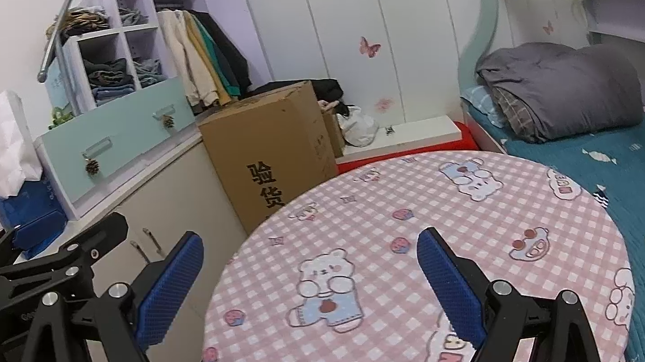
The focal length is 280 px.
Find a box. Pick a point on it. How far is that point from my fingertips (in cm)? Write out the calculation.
Where the fingertips would meet: at (312, 230), depth ≈ 12.9 cm
Box: at (330, 116), depth ≈ 141.2 cm
Forward = object depth - fingertip depth = 141.2 - 12.9 = 128.3 cm
Right of the fingertips ≈ 10.0 cm
Down from the fingertips ≈ -23.0 cm
Distance = sqrt(forward^2 + right^2 + down^2) = sqrt(128.3^2 + 10.0^2 + (-23.0)^2) = 130.7 cm
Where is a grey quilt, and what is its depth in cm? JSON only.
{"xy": [536, 88], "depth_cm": 81.8}
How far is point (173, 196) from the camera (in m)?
0.941
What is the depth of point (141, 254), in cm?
73.6
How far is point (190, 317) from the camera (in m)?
0.851
